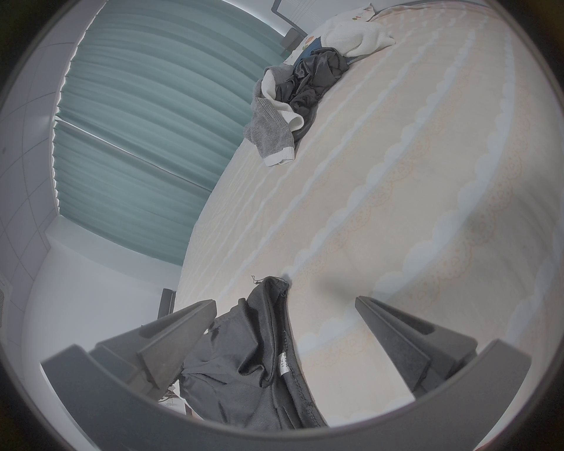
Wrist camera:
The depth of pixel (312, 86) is 26.6 cm.
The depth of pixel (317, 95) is 27.8 cm.
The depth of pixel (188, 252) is 112.6 cm.
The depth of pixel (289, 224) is 20.3 cm.
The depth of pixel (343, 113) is 19.8 cm.
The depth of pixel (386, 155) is 12.1 cm.
